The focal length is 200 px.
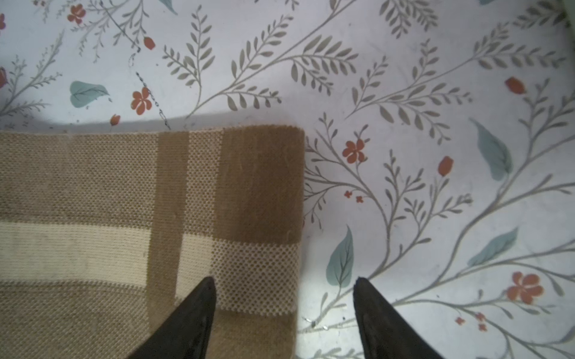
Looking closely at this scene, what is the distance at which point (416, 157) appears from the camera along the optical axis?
0.111 m

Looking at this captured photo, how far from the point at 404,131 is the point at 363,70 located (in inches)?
1.57

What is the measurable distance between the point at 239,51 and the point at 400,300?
6.57 inches

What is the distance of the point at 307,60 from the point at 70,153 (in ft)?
0.530

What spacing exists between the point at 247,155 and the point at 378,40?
0.096m

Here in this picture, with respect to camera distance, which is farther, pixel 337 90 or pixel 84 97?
pixel 84 97

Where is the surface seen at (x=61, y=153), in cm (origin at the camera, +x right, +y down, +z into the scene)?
(-14.7, -1.4, 13.1)

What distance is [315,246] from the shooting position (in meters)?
0.118

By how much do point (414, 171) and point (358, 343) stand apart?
9.6 centimetres

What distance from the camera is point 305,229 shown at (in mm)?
120

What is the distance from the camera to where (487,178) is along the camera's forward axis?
10.5 centimetres

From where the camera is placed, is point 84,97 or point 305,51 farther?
point 84,97

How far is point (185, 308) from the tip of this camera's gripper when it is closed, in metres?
0.043

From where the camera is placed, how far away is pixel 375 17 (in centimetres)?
11.5

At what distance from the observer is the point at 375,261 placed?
113 mm

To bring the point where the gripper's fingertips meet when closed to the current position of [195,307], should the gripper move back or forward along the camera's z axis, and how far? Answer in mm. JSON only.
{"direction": "back", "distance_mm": 19}

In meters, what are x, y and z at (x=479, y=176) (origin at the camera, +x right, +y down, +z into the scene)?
(0.103, 0.000, 0.106)

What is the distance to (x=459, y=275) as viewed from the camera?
0.107 m

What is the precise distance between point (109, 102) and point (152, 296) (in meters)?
0.125

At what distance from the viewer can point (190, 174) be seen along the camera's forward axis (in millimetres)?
116

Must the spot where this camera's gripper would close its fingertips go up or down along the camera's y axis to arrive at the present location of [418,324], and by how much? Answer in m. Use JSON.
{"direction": "down", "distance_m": 0.025}

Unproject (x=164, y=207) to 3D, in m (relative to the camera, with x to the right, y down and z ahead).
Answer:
(-0.072, 0.017, 0.119)

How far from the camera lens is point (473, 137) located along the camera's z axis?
0.349 feet

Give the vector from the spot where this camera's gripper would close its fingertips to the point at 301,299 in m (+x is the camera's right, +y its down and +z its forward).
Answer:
(0.009, 0.018, 0.024)

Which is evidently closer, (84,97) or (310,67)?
(310,67)
